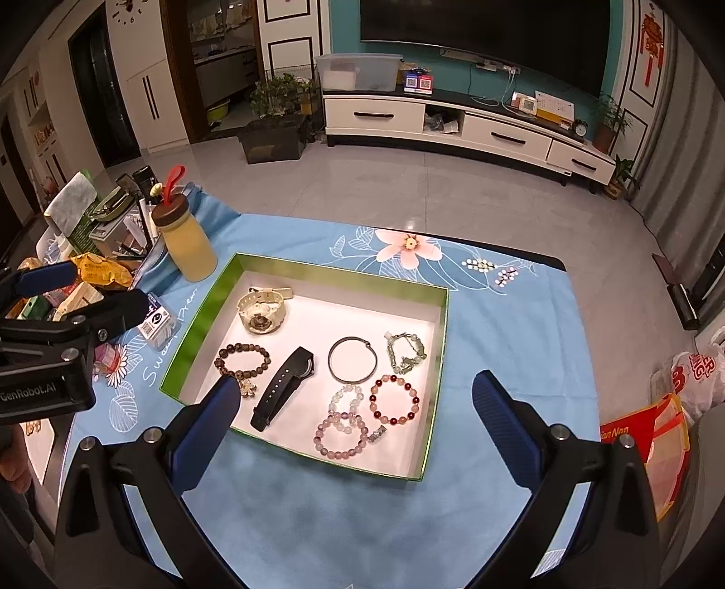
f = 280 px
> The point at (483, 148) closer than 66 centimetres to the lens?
no
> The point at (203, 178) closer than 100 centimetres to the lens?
no
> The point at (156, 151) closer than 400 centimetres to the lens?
yes
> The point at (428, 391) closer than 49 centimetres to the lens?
yes
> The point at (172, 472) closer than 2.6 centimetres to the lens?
no
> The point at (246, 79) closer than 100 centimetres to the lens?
no
